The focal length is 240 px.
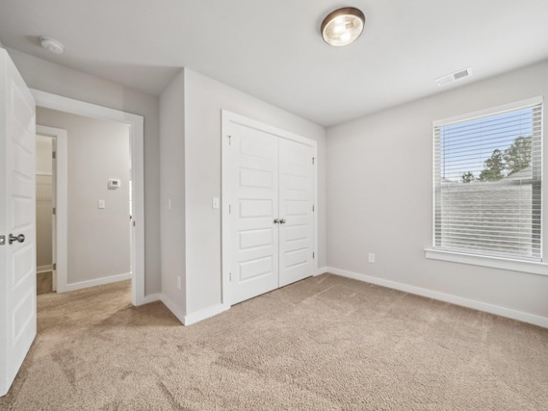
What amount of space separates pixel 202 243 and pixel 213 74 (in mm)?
1734

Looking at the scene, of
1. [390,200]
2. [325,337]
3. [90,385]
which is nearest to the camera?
[90,385]

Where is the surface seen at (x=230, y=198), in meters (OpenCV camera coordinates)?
(-0.48, -0.07, 2.70)

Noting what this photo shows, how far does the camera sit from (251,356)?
5.93 ft

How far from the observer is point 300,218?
3560 millimetres

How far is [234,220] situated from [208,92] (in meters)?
1.40

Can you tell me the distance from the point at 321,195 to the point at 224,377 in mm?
2918

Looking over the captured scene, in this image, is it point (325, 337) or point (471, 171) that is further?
point (471, 171)

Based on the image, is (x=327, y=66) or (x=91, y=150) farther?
(x=91, y=150)

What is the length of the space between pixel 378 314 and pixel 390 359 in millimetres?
763

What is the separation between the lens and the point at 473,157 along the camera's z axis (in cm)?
257

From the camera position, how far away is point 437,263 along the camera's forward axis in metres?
2.79

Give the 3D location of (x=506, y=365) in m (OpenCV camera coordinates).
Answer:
(1.66, 1.14, 1.63)

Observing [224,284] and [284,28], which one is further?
[224,284]

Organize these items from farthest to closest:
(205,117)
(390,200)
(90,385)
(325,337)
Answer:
(390,200) → (205,117) → (325,337) → (90,385)

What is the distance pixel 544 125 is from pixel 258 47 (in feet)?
8.88

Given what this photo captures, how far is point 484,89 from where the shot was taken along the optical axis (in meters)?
2.45

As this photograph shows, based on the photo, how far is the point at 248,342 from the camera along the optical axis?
2000 millimetres

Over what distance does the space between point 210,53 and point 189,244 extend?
177 cm

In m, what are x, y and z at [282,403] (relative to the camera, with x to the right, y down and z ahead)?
(0.05, 1.15, 1.37)

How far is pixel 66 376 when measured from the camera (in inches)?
64.5

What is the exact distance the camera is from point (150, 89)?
2775 mm

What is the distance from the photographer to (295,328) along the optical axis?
7.23 feet
